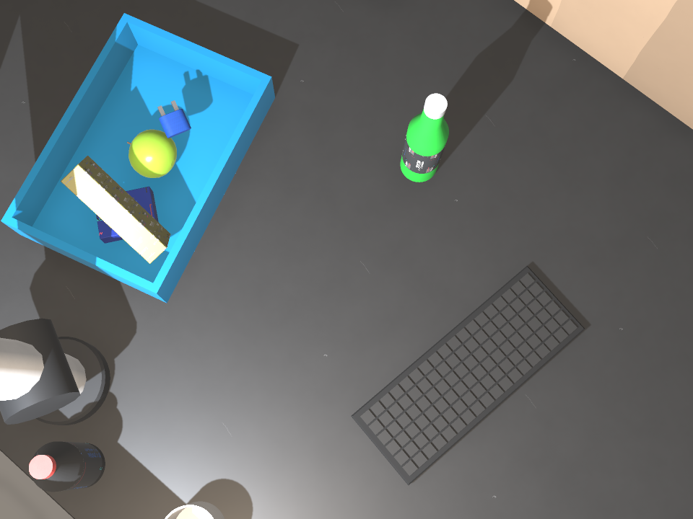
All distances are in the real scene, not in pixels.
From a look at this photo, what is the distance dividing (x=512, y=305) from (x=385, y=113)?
376 millimetres

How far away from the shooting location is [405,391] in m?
1.195

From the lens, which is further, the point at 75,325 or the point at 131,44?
the point at 131,44

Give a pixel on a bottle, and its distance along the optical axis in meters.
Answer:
[425,140], 1.139 meters

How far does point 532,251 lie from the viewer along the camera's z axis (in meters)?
1.264

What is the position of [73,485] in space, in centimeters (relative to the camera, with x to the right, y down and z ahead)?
(-36.4, 30.3, 107.2)

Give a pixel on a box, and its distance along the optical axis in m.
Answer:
(118, 209), 1.132 m

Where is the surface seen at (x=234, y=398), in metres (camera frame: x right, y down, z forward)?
(-0.168, 0.210, 1.203)

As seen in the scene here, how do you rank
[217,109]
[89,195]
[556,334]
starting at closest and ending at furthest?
[89,195] → [556,334] → [217,109]

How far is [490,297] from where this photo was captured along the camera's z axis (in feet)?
4.044

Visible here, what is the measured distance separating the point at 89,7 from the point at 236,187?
0.411m

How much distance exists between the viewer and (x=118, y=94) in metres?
1.315

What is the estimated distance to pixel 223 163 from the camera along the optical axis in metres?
1.213

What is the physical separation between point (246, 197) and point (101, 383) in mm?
360

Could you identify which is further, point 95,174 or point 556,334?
point 556,334

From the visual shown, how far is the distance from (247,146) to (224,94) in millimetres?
102

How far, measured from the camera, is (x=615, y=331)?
4.054 feet

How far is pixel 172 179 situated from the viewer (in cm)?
128.1

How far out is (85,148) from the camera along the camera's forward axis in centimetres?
129.2
